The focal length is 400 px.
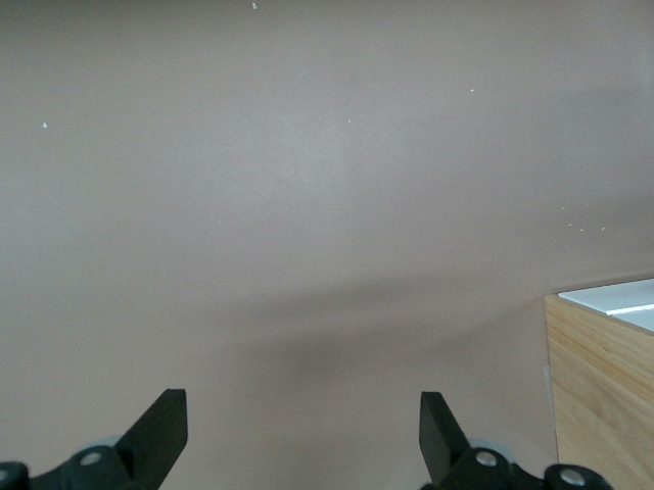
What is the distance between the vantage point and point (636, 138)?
524mm

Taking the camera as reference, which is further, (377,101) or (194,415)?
(194,415)

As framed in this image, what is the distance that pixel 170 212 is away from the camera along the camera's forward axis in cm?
51.4

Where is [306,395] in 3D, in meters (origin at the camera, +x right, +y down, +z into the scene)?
(-0.033, 0.201, 0.545)

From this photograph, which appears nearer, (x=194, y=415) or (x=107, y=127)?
(x=107, y=127)

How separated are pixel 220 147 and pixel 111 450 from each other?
44.7 centimetres

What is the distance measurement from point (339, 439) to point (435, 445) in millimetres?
472

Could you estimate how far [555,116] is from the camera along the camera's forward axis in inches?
20.41

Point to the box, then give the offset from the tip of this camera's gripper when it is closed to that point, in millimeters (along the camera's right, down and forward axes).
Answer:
(604, 383), offset (319, 88, 277)

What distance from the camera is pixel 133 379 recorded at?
53.6 centimetres

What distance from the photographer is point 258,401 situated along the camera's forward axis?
1.786 feet

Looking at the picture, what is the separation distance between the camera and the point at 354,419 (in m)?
0.55

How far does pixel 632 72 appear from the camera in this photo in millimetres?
515

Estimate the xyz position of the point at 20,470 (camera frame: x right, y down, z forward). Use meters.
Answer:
(-0.077, 0.055, 0.099)

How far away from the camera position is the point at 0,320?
20.61 inches

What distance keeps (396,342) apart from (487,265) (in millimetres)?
161

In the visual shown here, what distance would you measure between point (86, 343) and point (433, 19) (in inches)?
24.57
